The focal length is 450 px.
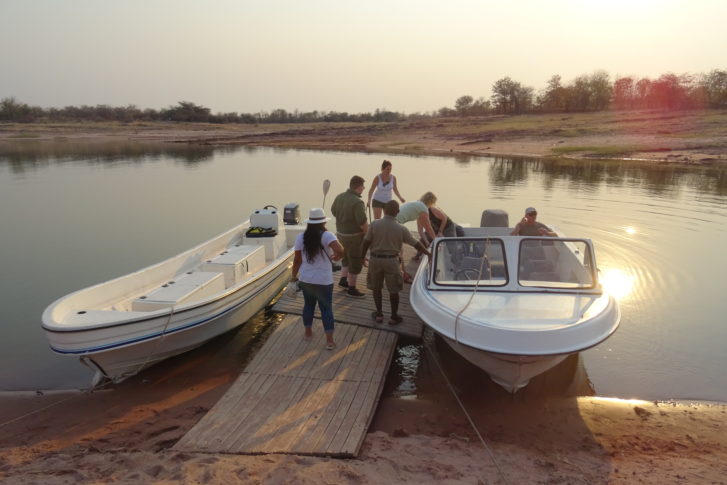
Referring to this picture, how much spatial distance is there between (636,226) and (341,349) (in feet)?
39.9

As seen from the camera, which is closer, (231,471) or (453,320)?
(231,471)

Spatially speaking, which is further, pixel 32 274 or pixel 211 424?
pixel 32 274

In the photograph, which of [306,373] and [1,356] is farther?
[1,356]

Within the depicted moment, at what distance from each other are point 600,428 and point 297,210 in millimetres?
7784

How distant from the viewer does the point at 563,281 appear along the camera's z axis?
5895 mm

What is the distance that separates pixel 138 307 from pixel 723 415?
7129mm

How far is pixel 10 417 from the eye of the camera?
4.95 m

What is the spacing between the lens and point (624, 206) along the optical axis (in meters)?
16.9

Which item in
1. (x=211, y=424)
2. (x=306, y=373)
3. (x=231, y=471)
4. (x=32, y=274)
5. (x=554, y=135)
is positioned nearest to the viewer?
(x=231, y=471)

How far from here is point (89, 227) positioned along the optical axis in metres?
14.3

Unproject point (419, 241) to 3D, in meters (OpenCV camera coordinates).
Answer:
(0.91, -0.02, 7.31)

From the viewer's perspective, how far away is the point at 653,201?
17828 mm

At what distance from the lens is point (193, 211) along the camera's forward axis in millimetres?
16797

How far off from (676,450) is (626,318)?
12.6 feet

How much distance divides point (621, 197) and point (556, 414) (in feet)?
54.4

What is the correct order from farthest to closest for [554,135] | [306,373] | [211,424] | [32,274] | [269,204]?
[554,135] → [269,204] → [32,274] → [306,373] → [211,424]

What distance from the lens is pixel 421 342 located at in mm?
6973

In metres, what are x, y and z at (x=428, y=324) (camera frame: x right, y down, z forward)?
(0.75, 0.95, 5.23)

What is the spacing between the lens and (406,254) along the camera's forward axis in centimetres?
1046

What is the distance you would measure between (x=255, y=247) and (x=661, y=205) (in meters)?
15.9

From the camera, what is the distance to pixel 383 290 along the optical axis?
821cm

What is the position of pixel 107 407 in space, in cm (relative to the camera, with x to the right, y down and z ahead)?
(-293, 189, 517)
